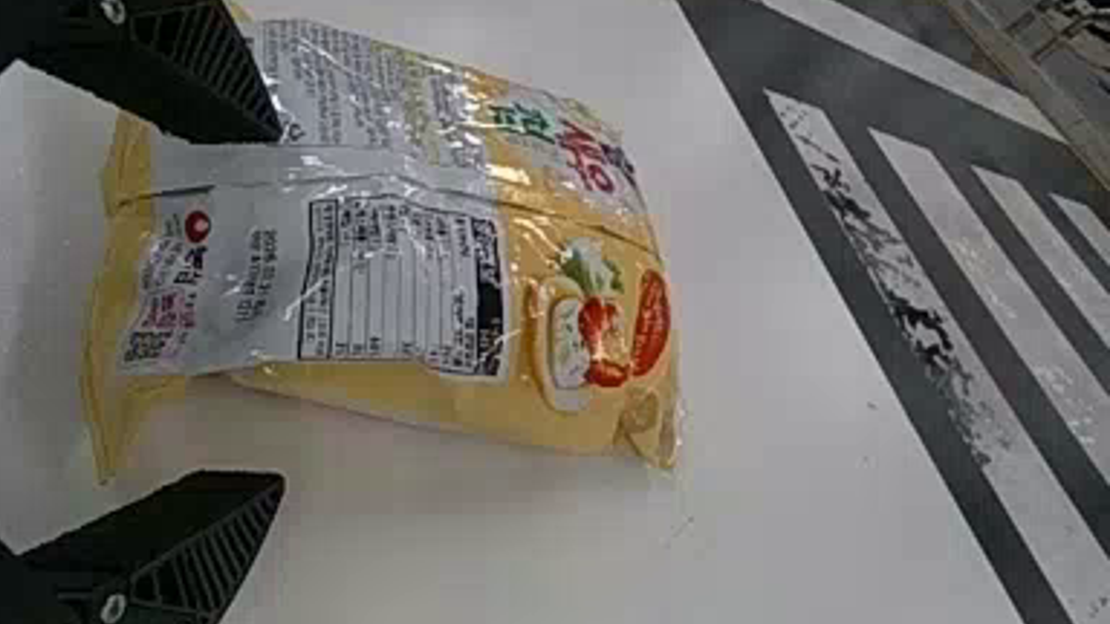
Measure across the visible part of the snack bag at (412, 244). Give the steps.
Physical size ≈ 20.1 cm
Edge pixels: (108, 249), (655, 241)
Size in pixels = √((655 - 108)² + (249 - 241)²) = 547 px
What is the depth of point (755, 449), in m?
0.321
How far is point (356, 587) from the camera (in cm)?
19.9
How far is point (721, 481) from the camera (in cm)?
29.8
